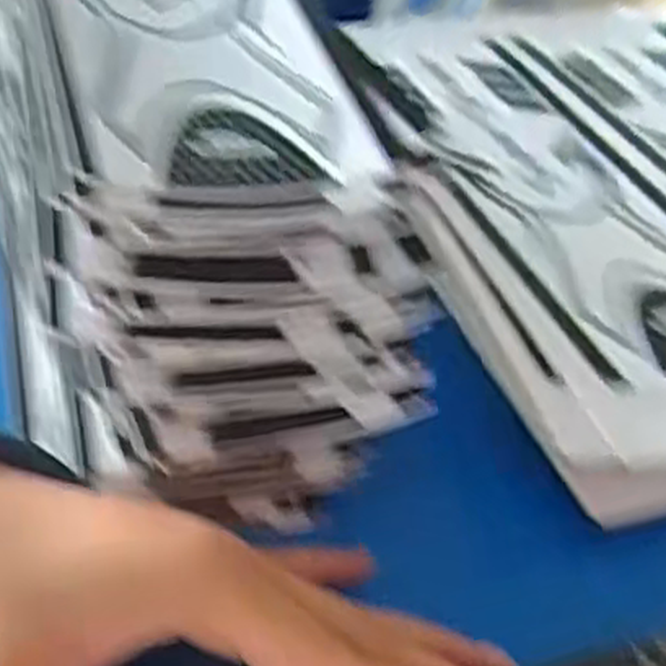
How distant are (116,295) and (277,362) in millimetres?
59

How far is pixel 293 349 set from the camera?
0.292 metres

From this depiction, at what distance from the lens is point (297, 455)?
11.83 inches

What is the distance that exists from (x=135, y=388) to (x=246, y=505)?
59 mm

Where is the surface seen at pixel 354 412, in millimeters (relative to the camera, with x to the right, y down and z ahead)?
(6, 26, 307)

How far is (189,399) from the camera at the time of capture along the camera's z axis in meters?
0.291

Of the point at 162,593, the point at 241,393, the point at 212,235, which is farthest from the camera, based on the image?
the point at 241,393

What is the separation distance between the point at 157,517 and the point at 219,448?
53 mm

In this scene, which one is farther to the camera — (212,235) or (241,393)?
(241,393)

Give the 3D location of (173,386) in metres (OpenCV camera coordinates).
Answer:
(-0.049, 0.016, 0.287)

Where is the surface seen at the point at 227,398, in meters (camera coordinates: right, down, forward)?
(-0.034, 0.020, 0.295)

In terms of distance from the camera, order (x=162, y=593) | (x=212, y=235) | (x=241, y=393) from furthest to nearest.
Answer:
(x=241, y=393)
(x=212, y=235)
(x=162, y=593)

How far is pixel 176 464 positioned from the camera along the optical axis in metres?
0.283

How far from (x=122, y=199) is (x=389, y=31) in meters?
0.399

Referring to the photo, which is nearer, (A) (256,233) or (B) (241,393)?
(A) (256,233)

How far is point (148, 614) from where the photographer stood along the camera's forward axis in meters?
0.217

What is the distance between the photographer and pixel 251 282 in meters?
0.267

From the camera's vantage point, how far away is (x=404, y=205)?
10.62 inches

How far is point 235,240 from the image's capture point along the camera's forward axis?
10.35 inches

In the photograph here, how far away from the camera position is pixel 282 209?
0.856 ft

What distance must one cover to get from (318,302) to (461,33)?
0.361 meters
